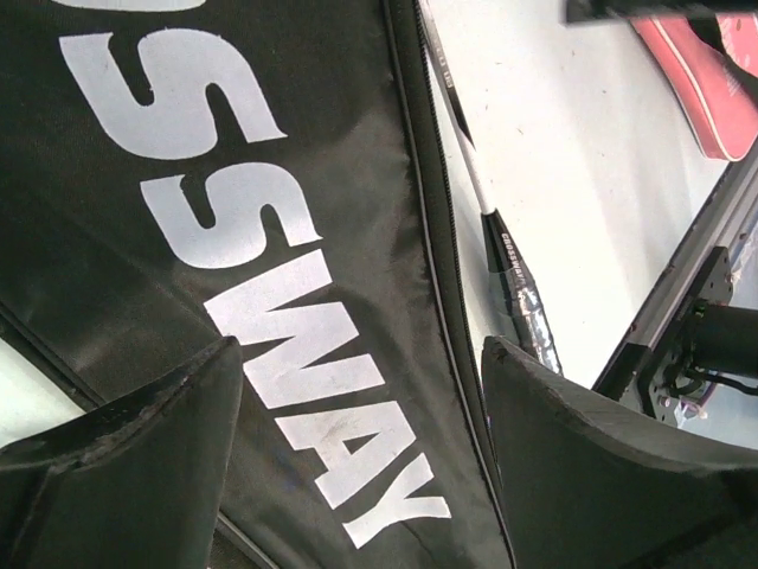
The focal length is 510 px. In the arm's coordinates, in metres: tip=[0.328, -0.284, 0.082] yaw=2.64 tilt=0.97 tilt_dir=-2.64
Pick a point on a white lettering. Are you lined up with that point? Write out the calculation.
White lettering: at (164, 130)
Going straight down, the gripper lands at: (268, 320)
Gap right in the image ≈ -0.040 m
Gap up in the image ≈ 0.065 m
Image right, in the arm's axes = (cos(yaw), sin(yaw)) = (cos(2.64), sin(2.64)) = (-0.877, 0.481)
Image up, in the arm's axes = (-sin(yaw), cos(yaw)) = (-0.481, -0.877)
Move = gap right × image right + gap up × image up = -0.040 × (-0.877, 0.481) + 0.065 × (-0.481, -0.877) = (0.004, -0.076) m
Target = tip + move = (0.328, -0.284) + (0.004, -0.076) = (0.332, -0.360) m
Distance to move = √(0.004² + (-0.076)²) = 0.076 m
Lined up (within 0.02 m)? 0.076 ≥ 0.02, so no
